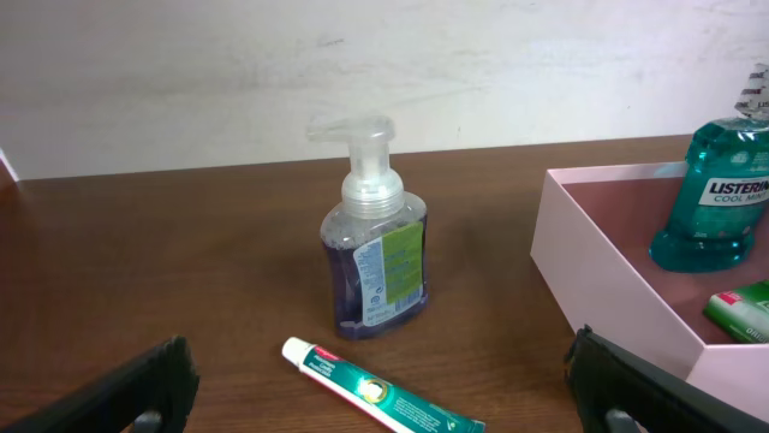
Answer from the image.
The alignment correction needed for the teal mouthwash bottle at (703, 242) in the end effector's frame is 27 cm right and 9 cm down.
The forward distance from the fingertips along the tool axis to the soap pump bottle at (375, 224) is 16 cm.
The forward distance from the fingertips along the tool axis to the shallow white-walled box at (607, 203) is 25 cm.
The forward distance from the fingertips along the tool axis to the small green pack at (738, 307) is 15 cm.
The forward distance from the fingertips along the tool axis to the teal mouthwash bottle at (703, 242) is 22 cm.
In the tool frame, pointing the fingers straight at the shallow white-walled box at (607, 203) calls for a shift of 20 cm right and 7 cm down.
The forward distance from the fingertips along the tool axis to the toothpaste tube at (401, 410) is 9 cm.
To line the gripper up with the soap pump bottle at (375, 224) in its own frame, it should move 1 cm left and 4 cm down.
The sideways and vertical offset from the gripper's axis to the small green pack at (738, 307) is 26 cm right and 11 cm down.
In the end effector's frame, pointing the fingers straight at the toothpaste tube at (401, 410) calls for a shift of 1 cm right and 14 cm down.
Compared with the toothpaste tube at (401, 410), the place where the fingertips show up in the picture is higher.
